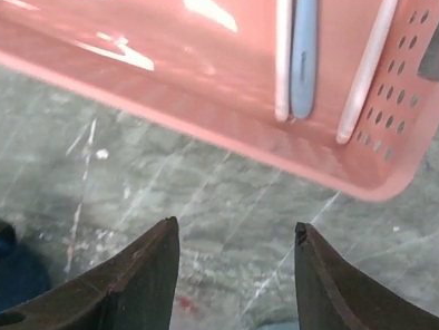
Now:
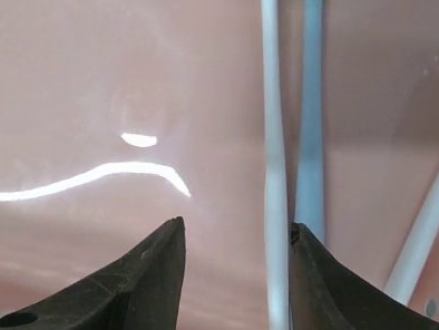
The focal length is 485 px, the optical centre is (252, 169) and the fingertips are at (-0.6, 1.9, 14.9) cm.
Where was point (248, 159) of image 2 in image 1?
out of view
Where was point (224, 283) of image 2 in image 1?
[242, 56]
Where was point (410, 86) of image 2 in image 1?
out of view
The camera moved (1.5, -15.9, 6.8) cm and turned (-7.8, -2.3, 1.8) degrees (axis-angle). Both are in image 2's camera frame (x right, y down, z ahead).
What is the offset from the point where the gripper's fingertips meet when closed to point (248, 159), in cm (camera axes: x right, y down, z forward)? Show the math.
Match in image 1: out of view, so can't triangulate
Depth: about 19.6 cm
Right of the camera = (x - centre x) * depth / focal length = (248 - 252) * 19.6 / 485 = -0.2 cm
Down from the camera = (y - centre y) * depth / focal length = (159 - 169) * 19.6 / 485 = -0.4 cm
From the fingertips = (right, down, depth) - fingertips = (-0.2, -0.4, 19.6) - (-0.6, 1.9, 14.9) = (0.4, -2.3, 4.7) cm
Would closing now pinch that exact spot? no
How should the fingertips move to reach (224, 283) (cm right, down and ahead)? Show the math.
Match in image 1: (242, 56)
Lens distortion: small
Without the rotation = (242, 56) rotated by (7.8, 2.3, -1.8) degrees = (257, -16)
Disparity in y = -16 - 283 = -299 px
Pixels from centre = -16 - 169 = -185 px
Depth = (focal length * move down - pixels from centre * move ahead) / disparity = (485 * (-15.9) - (-185) * 6.8) / (-299) = (-7711.5 - (-1258)) / (-299) = -6453.5 / (-299) = 21.6 cm
Right of the camera = (x - centre x) * depth / focal length = (224 - 252) * 21.6 / 485 = -1.2 cm
Down from the camera = (y - centre y) * depth / focal length = (283 - 169) * 21.6 / 485 = 5.1 cm
From the fingertips = (right, down, depth) - fingertips = (-1.2, 5.1, 21.6) - (-0.6, 1.9, 14.9) = (-0.6, 3.2, 6.7) cm
Would closing now pinch that exact spot? no
